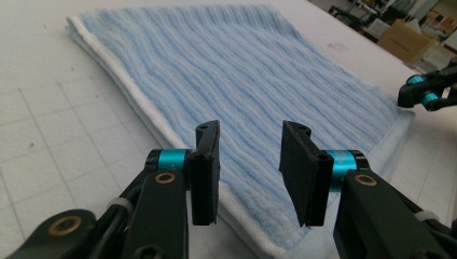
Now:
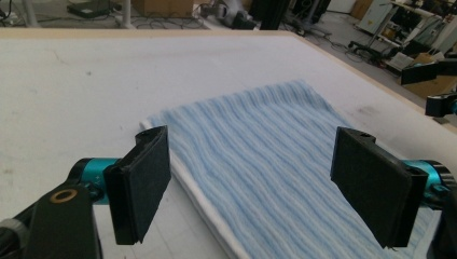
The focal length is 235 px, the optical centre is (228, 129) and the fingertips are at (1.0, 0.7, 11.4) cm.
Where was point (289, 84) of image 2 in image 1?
[254, 6]
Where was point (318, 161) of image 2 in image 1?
[278, 76]
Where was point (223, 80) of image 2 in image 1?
out of view
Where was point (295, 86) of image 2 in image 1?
[261, 9]
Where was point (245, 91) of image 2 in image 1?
[203, 6]
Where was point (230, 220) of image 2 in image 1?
[168, 114]
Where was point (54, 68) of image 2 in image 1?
out of view
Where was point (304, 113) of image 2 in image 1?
[269, 36]
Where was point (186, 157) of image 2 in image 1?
[122, 52]
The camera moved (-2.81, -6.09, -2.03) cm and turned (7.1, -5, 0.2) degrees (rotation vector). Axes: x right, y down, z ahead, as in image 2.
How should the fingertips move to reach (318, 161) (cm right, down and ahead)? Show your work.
Match in image 1: (278, 76)
Lens distortion: small
Without the rotation = (278, 76) rotated by (-7.1, 5, -0.2) degrees = (299, 105)
Shift in y = 105 - 161 = -56 px
Pixels from centre = 105 - 129 = -24 px
Depth = (focal length * move down - pixels from centre * move ahead) / shift = (235 * (-6.09) - (-24) * (-2.03)) / (-56) = (-1431.15 - 48.72) / (-56) = -1479.87 / (-56) = 26.4 cm
Right of the camera = (x - centre x) * depth / focal length = (318 - 228) * 26.4 / 235 = 10.1 cm
Down from the camera = (y - centre y) * depth / focal length = (161 - 129) * 26.4 / 235 = 3.6 cm
From the fingertips = (right, down, depth) - fingertips = (10.1, 3.6, 26.4) - (1.0, 0.7, 11.4) = (9.1, 2.9, 15.0) cm
Between the fingers? no
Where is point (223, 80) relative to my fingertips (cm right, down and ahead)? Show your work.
Match in image 1: out of view, so can't triangulate
Depth: about 34.4 cm
Right of the camera = (x - centre x) * depth / focal length = (223 - 228) * 34.4 / 235 = -0.7 cm
Down from the camera = (y - centre y) * depth / focal length = (80 - 129) * 34.4 / 235 = -7.2 cm
From the fingertips = (right, down, depth) - fingertips = (-0.7, -7.2, 34.4) - (1.0, 0.7, 11.4) = (-1.7, -7.9, 23.0) cm
Between the fingers? no
